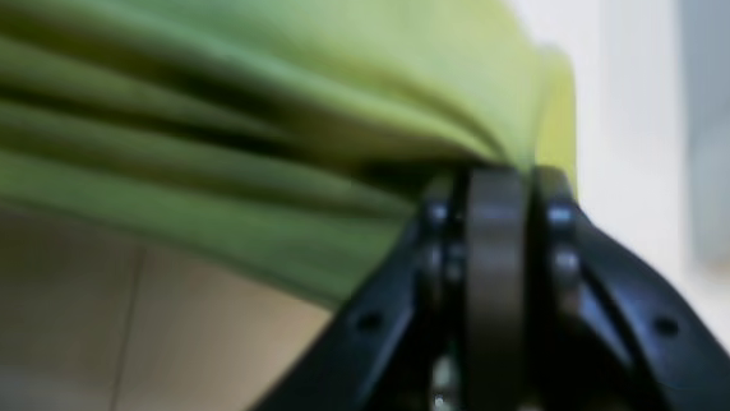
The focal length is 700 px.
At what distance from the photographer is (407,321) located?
8.5cm

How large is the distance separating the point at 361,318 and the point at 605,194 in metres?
0.40

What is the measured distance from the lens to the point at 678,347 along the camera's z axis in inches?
2.86

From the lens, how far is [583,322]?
0.08m

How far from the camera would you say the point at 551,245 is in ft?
0.31

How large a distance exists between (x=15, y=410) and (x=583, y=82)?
388 millimetres

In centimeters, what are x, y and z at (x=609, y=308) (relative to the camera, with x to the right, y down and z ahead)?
(3.0, 1.3, 8.3)

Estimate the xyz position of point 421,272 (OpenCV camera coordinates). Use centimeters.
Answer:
(0.8, 0.9, 9.3)

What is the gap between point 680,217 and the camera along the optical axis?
0.45 metres

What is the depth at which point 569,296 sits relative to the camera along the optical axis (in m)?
0.09

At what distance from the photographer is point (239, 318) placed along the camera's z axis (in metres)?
0.41

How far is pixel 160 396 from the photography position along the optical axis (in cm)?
39.4

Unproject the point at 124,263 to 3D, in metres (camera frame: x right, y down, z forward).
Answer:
(-0.127, 0.034, 0.418)

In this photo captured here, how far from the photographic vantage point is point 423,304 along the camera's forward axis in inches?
3.52
